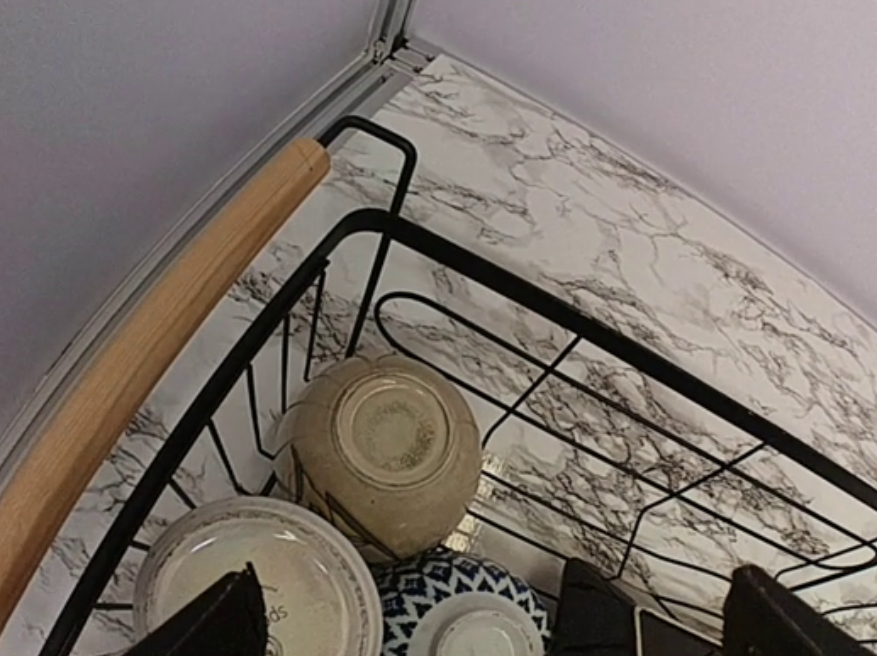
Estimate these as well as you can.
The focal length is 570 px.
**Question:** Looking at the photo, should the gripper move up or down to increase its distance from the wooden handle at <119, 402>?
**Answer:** down

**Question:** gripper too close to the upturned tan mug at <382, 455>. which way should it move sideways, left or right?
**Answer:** right

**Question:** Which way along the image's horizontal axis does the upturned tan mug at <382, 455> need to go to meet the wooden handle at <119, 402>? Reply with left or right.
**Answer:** left

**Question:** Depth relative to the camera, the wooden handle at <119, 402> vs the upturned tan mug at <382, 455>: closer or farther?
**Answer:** closer

